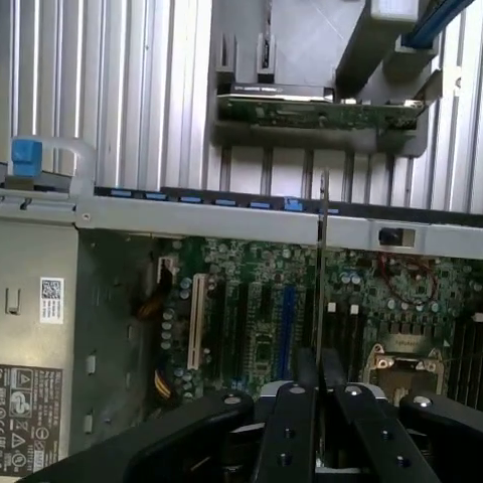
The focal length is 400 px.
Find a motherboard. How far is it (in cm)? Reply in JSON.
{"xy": [242, 301], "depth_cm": 36.5}
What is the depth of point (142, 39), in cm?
36.8
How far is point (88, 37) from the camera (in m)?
0.366
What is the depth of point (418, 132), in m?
0.342
